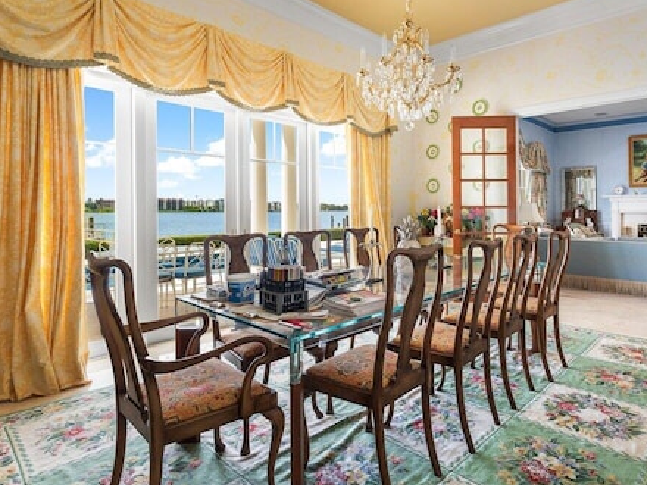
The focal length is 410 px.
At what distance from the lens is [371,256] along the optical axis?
3300 mm

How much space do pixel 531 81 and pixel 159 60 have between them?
3855 mm

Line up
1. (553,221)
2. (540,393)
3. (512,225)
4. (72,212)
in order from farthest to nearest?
(553,221)
(512,225)
(72,212)
(540,393)

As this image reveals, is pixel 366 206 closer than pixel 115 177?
No

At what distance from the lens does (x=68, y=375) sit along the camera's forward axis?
2952mm

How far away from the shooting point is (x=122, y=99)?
11.2 feet

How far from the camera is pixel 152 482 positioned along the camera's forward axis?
4.97ft

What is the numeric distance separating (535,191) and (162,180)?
260 inches

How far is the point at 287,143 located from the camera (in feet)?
14.6

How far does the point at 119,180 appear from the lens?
3486mm

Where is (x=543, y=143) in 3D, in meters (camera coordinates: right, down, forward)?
(4.40, -1.98, 7.68)

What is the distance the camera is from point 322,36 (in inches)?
172

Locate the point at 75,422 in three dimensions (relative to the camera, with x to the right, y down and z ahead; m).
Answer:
(-1.31, 0.95, 2.48)

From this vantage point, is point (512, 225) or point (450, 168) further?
point (450, 168)

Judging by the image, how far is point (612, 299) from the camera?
472 centimetres

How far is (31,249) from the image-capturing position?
2806 millimetres

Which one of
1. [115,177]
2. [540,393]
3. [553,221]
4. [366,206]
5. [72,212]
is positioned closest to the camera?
[540,393]

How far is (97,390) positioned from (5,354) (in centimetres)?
56

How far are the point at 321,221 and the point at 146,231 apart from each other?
5.99 feet

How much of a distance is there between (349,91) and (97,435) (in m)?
3.73

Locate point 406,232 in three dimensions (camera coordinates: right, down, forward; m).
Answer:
(0.73, -0.09, 3.48)

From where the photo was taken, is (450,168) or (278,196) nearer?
(278,196)

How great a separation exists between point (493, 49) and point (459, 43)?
44 centimetres
